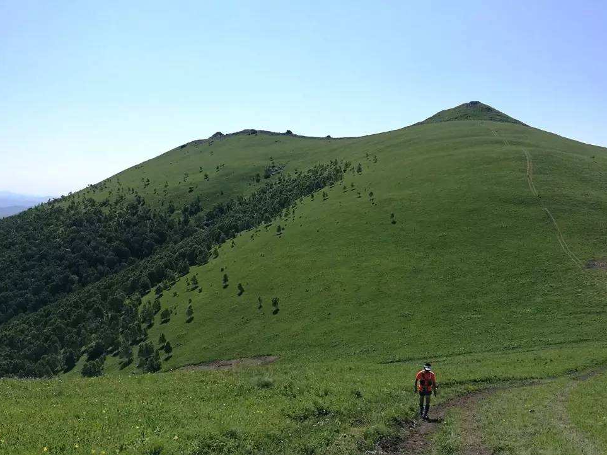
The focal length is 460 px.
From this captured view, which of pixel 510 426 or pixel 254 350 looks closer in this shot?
pixel 510 426

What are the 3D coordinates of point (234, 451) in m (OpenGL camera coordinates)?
(-2.52, -8.21, -16.85)

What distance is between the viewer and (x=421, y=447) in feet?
61.5

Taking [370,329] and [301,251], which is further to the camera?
[301,251]

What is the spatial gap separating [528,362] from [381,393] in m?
15.3

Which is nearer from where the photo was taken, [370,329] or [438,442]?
[438,442]

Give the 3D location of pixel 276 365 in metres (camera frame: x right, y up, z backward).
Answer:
(-2.02, -10.42, -34.62)

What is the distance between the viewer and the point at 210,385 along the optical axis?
2512cm

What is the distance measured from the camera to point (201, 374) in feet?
93.8

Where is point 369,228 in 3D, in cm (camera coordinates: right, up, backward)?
(1083, -19, -7415)

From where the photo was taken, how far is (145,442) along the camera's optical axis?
54.6ft

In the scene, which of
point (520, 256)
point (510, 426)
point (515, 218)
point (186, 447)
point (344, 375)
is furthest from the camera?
point (515, 218)

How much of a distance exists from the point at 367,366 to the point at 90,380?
18097 mm

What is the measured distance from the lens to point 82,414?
19.9 m

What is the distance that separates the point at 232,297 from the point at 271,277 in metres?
6.21

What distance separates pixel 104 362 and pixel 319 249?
111ft

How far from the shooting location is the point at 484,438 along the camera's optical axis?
1916cm

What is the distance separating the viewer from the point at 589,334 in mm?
38846

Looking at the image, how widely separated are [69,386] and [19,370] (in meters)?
52.0

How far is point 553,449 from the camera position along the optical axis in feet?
56.4

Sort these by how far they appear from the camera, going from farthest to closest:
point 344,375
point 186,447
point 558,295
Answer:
point 558,295 > point 344,375 > point 186,447

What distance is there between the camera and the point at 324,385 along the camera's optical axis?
24750 millimetres

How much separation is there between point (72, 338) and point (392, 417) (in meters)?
70.1
